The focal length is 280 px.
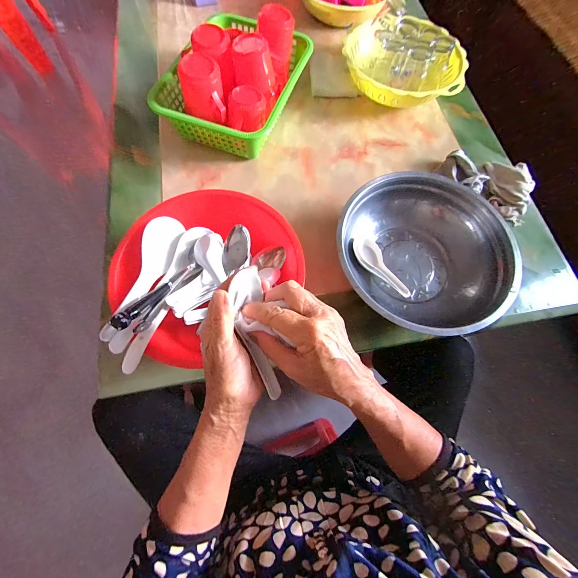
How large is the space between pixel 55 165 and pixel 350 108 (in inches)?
55.82

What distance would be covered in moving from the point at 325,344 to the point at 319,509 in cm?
21.2

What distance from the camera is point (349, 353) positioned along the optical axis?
0.837 feet

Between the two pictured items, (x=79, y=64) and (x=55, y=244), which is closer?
(x=55, y=244)

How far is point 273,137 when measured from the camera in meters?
0.55

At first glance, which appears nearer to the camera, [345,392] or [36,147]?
[345,392]

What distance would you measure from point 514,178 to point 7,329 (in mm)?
1746

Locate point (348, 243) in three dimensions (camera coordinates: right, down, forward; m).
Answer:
(0.096, -0.073, 0.442)

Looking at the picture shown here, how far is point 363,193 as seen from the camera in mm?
428

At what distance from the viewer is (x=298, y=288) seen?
257 mm

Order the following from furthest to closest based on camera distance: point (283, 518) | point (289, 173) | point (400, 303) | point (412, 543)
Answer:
point (289, 173), point (400, 303), point (283, 518), point (412, 543)

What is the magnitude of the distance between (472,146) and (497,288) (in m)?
0.33

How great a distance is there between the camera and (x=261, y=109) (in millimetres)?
483

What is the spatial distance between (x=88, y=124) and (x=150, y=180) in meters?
1.51

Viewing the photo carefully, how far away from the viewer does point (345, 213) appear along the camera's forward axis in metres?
0.41

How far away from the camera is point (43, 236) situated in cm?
127.4

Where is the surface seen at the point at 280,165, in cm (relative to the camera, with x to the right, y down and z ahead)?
(-1.6, -23.8, 53.1)

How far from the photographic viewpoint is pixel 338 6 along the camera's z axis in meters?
0.61

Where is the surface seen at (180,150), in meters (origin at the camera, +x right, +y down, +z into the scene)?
(-0.209, -0.267, 0.529)

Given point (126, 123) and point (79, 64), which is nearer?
point (126, 123)

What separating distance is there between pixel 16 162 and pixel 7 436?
110.5cm

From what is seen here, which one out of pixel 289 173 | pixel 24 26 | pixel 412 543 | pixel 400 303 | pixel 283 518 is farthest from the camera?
pixel 24 26

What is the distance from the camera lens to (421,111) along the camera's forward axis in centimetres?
58.7
